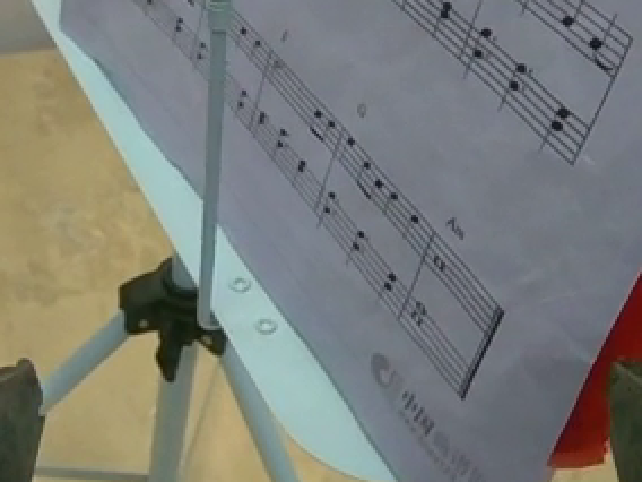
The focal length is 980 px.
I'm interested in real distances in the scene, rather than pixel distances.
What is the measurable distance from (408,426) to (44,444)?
56.6 centimetres

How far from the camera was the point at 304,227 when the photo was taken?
212 millimetres

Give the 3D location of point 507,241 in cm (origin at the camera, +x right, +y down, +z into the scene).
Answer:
(3.1, 0.0, 16.1)

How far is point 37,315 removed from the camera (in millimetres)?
773

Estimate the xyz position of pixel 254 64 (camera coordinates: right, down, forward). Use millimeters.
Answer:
(-15, -40, 221)

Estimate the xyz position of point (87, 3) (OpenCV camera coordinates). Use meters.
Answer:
(-0.069, -0.070, 0.285)

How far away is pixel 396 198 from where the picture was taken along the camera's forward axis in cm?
18.5

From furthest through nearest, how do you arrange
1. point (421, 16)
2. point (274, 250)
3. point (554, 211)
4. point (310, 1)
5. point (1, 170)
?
point (1, 170)
point (274, 250)
point (310, 1)
point (421, 16)
point (554, 211)

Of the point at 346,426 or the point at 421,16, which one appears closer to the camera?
the point at 421,16

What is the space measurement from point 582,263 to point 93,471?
604mm

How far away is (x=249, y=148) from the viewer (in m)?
0.23

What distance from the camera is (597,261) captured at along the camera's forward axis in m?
0.14

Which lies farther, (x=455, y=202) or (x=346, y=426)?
(x=346, y=426)

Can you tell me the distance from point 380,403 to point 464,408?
24 millimetres

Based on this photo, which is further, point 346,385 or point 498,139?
point 346,385

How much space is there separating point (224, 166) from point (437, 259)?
77 millimetres

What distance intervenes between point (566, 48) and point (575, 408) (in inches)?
2.20

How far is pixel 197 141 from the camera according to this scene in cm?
24.8

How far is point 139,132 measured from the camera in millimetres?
270

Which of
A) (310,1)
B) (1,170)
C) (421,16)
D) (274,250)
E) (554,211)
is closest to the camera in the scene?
(554,211)

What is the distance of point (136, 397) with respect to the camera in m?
0.74

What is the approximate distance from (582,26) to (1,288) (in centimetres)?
70.7

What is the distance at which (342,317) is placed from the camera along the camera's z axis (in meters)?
0.20
